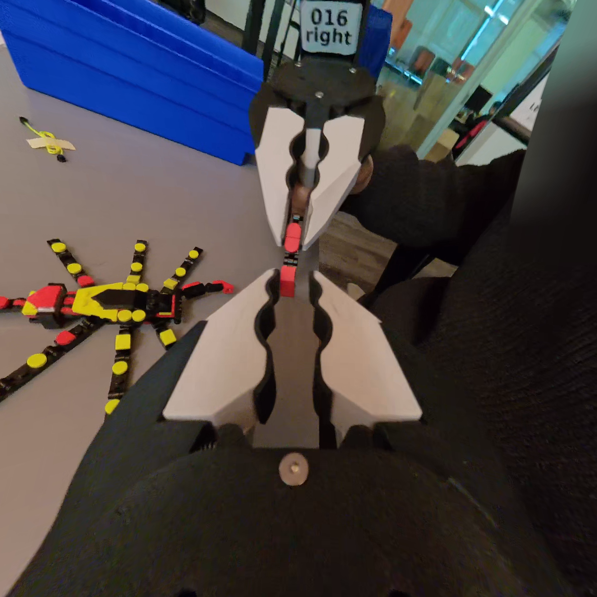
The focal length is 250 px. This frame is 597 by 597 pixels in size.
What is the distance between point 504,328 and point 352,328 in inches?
6.16

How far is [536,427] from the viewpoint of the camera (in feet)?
0.467

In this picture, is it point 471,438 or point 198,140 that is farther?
point 198,140

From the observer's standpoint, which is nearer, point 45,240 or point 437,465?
point 437,465

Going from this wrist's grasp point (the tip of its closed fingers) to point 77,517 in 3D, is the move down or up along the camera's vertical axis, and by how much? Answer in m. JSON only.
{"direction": "down", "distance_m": 0.055}

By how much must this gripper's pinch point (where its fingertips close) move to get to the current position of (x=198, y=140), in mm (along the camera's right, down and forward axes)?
(-143, -212, 206)

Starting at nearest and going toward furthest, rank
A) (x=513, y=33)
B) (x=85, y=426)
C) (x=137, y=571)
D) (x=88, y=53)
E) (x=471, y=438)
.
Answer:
(x=137, y=571)
(x=471, y=438)
(x=85, y=426)
(x=88, y=53)
(x=513, y=33)

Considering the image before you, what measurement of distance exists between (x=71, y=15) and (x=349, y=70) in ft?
0.992

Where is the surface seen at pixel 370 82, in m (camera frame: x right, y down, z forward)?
(0.051, -0.153, 0.177)

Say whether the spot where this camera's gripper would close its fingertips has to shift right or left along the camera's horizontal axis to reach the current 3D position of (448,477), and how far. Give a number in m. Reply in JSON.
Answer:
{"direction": "right", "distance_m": 0.031}

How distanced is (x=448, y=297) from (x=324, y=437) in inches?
6.60

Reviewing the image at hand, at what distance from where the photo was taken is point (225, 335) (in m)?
0.089

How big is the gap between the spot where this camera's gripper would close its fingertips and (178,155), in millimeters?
309

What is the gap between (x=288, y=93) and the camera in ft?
0.556

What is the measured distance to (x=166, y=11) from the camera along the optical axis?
0.387m

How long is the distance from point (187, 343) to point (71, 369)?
0.127 metres

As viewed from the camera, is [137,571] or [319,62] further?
[319,62]

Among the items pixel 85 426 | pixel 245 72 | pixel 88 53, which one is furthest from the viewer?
pixel 245 72

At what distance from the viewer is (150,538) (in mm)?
41

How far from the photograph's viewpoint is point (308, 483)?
4.9 cm

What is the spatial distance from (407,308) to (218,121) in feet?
1.125

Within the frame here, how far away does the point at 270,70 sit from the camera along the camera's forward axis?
323.8 cm

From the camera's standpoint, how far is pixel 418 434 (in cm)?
6.0

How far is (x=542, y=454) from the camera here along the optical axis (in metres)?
0.137

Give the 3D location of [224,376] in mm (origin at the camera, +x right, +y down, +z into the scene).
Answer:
(-22, 23, 74)

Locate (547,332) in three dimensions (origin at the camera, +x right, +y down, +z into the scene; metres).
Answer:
(0.157, 0.021, 0.158)

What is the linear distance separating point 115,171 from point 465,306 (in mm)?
380
